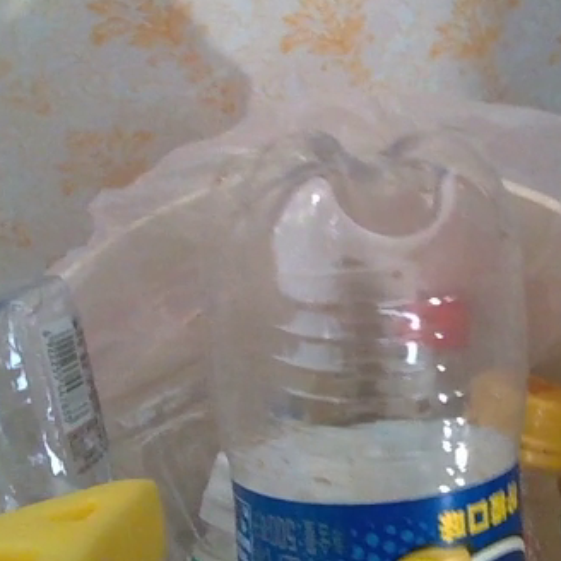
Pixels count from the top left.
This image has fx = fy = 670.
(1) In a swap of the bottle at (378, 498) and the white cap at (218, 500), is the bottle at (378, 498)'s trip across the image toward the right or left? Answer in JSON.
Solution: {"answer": "left"}
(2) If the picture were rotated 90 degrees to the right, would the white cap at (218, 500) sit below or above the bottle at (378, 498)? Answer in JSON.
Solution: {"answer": "above"}
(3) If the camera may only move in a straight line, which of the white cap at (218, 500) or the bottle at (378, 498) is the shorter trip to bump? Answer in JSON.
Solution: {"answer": "the bottle"}
